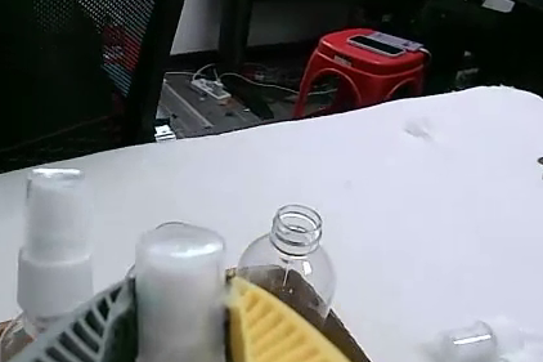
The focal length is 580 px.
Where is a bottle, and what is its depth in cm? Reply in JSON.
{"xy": [55, 284], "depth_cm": 17.7}
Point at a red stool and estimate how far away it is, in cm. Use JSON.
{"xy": [372, 77], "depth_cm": 157.9}
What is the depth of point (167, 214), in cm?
41.0
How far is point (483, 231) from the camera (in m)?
0.428
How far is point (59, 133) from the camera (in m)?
0.634
